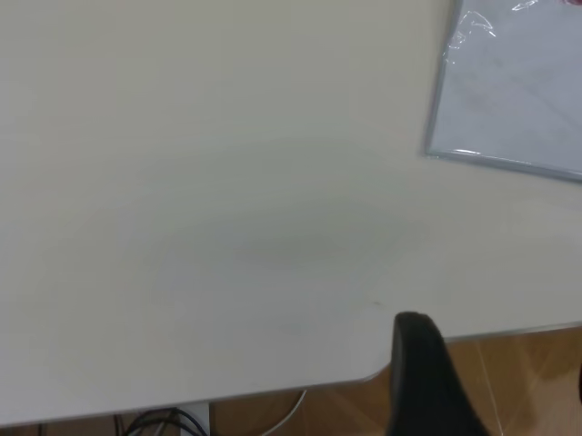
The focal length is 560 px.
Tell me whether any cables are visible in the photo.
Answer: Yes, below the table's edge.
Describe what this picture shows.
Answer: A mostly bare white tabletop is seen from above, with a shiny-edged, flat grey item at the upper right, a dark gripper finger at the lower right, and a brown floor with cables below the table's edge.
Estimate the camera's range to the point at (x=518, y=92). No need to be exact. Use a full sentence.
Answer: The picture puts the point at (x=518, y=92) at a depth of 0.56 m.
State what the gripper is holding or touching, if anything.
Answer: Nothing that can be seen.
